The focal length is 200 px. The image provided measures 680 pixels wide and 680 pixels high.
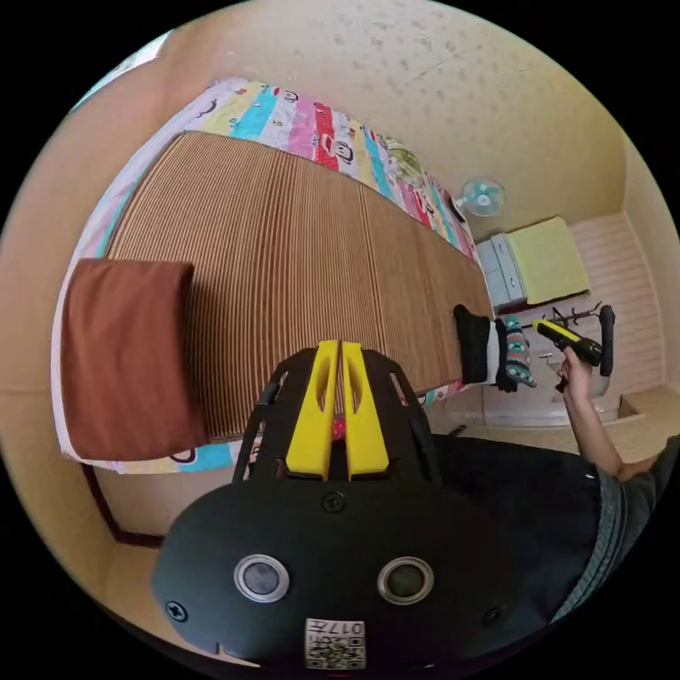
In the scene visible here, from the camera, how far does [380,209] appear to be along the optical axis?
0.617 meters

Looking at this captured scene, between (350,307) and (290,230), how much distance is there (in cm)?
24.1

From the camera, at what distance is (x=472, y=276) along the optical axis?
3.456ft

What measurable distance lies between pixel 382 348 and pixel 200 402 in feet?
1.437

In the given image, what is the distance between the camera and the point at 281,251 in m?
0.405

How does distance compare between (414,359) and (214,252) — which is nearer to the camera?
(214,252)

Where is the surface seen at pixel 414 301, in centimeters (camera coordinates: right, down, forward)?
(24.0, -15.5, 64.4)

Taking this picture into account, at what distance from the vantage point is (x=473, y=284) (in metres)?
1.043

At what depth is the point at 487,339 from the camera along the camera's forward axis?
33.79 inches

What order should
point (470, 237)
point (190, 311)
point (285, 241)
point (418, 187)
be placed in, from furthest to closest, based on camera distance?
point (470, 237), point (418, 187), point (285, 241), point (190, 311)

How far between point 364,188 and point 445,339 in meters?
0.656

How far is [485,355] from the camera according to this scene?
85.3cm

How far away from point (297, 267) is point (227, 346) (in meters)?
0.228

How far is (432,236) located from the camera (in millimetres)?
818

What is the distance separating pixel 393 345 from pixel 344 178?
0.594 metres

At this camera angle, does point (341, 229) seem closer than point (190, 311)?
No

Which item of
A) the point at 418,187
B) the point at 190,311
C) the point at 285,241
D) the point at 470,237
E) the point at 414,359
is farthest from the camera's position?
the point at 470,237

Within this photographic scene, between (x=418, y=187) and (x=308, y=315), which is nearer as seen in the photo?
(x=308, y=315)

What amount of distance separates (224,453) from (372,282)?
55.4 cm

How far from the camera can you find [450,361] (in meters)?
0.743

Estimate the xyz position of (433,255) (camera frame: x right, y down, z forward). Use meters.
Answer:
(0.407, -0.412, 0.788)

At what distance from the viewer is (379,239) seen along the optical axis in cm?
58.7

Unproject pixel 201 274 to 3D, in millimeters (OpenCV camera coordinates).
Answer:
(-272, -138, 309)
